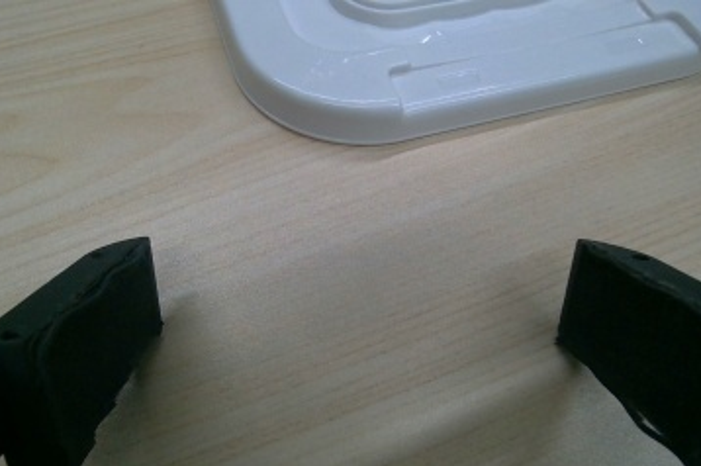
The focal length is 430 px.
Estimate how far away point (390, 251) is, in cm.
10.7
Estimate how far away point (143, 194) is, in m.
0.115
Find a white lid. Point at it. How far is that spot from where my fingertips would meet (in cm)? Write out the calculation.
Where the fingertips would meet: at (357, 263), depth ≈ 11.4 cm
White lid: at (363, 71), depth ≈ 11.7 cm
Forward = object depth − fingertip depth = 11.7 − 11.4 = 0.3 cm
Right of the fingertips ≈ 0.2 cm
Down from the fingertips ≈ -5.3 cm
Distance = √(forward² + right² + down²) = √(0.3² + 0.2² + (-5.3)²) = 5.3 cm
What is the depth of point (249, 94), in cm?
12.6
